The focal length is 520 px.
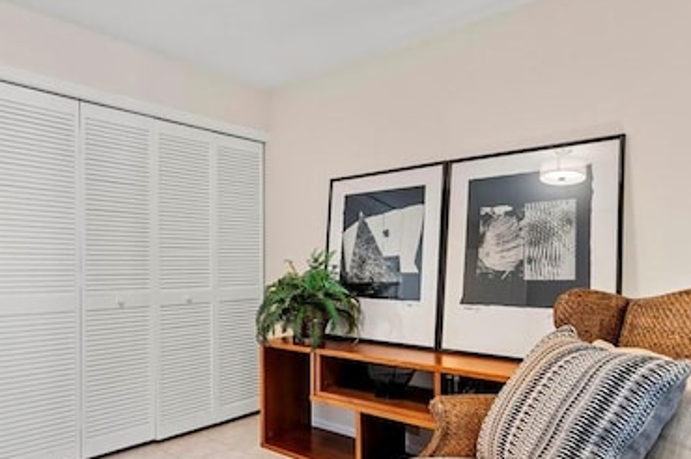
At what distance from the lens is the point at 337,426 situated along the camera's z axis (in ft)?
10.8

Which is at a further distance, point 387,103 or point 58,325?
point 387,103

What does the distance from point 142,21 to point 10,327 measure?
174 centimetres

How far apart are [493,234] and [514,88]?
74 centimetres

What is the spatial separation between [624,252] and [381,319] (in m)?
1.29

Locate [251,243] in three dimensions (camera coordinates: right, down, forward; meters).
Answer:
(-0.70, 0.11, 3.75)

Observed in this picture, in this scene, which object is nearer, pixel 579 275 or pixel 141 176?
pixel 579 275

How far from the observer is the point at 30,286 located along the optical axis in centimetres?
256

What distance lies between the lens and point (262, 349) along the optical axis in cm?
301

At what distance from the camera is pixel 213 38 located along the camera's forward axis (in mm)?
3003

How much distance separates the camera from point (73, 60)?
2.80 metres

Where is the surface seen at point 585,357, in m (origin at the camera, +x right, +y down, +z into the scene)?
(0.64, 0.35, 1.40)

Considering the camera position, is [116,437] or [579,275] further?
[116,437]

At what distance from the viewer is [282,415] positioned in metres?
3.18

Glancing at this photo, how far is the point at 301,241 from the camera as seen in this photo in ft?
11.8

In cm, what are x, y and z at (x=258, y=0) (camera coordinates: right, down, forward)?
(-44, -111, 261)

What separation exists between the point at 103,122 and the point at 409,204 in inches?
71.5

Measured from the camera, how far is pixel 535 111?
266cm

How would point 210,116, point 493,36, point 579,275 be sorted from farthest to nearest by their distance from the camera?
1. point 210,116
2. point 493,36
3. point 579,275

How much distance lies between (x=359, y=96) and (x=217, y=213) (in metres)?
1.22

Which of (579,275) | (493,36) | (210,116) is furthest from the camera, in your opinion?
(210,116)

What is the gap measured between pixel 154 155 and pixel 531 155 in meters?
2.16

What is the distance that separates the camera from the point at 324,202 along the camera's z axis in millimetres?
3478
